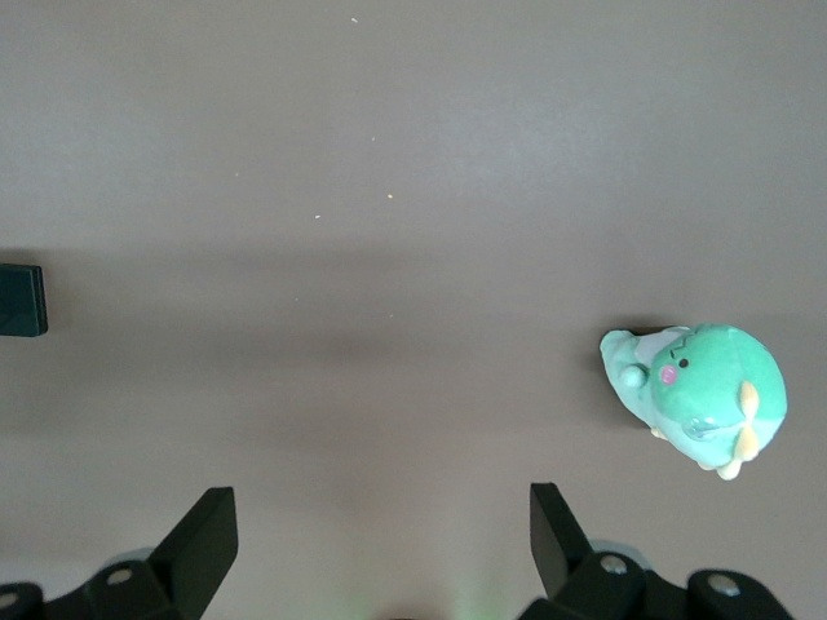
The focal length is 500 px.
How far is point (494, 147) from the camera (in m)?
0.528
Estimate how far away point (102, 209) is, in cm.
56.1
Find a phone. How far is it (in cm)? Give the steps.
Pixel: (22, 301)
Edge pixels: (23, 265), (23, 336)
Apparent size = 336 − 265 = 71 px
Real size ≈ 8.5 cm
Distance = focal length × real size / apparent size = 500 × 8.5 / 71 = 59.9 cm
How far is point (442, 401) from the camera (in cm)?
59.8
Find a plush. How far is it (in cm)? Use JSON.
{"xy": [698, 394], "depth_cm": 40.9}
